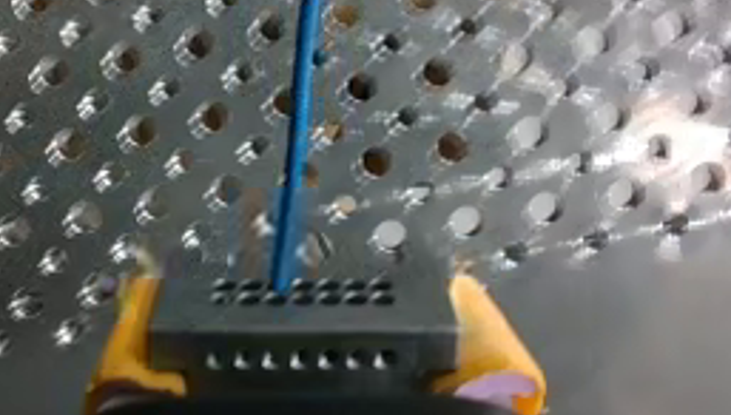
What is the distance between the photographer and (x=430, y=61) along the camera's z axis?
22.2 centimetres

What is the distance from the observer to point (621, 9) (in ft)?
0.725

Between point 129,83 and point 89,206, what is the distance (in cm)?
3.4

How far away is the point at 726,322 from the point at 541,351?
4.6 centimetres

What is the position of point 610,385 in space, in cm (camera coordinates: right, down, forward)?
(6.2, 4.6, 22.8)

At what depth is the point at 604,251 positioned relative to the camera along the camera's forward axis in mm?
226

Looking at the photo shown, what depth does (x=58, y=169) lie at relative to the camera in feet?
0.732

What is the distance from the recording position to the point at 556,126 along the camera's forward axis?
22.3 centimetres

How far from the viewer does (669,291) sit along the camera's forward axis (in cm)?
22.6

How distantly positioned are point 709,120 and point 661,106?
0.012 metres

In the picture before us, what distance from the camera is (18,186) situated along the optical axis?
22.3 centimetres

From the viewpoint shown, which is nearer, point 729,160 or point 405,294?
point 405,294

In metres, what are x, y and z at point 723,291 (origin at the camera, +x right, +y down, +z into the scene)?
(0.090, 0.021, 0.226)

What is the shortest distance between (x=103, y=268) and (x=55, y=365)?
30 millimetres

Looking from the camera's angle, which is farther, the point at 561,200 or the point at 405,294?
the point at 561,200

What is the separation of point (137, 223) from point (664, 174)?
0.447 feet

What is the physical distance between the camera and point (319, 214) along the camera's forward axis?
0.224 metres

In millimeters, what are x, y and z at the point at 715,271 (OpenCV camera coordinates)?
(88, 16, 226)

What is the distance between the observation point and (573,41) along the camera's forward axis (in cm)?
22.1

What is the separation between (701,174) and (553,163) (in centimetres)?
3.6
